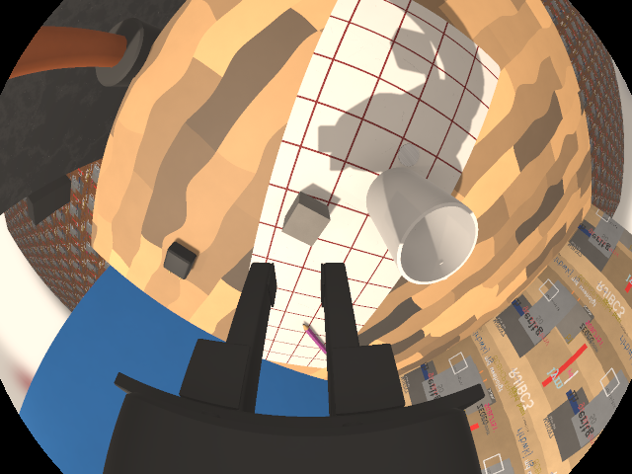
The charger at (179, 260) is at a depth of 241 millimeters.
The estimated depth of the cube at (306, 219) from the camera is 204 millimeters.
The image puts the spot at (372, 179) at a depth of 220 millimeters.
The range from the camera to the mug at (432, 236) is 204 millimeters.
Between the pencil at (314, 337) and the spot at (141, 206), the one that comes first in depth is the spot at (141, 206).
